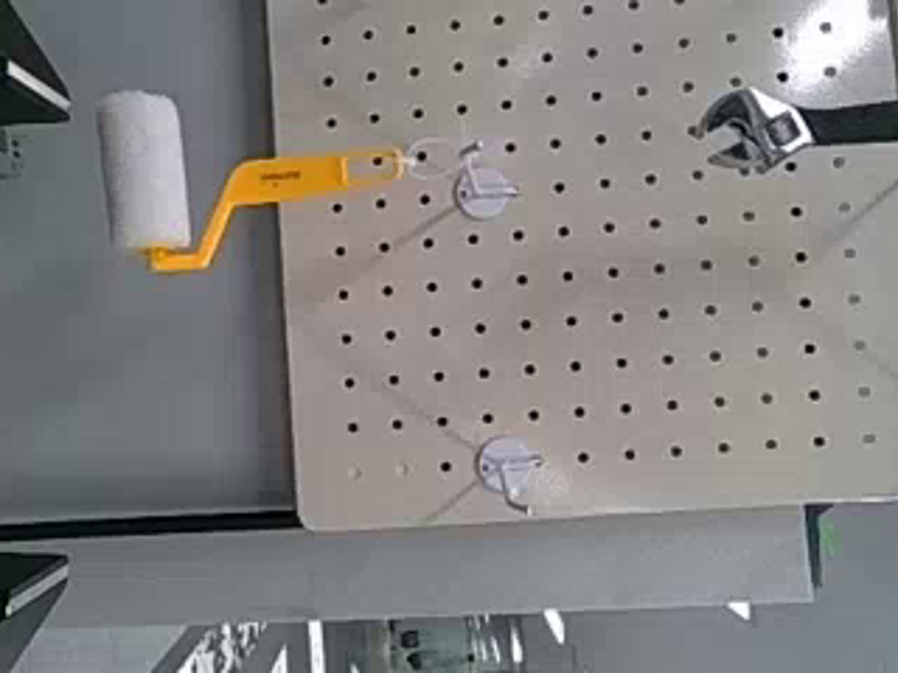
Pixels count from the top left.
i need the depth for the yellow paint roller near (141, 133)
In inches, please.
About 11.8in.

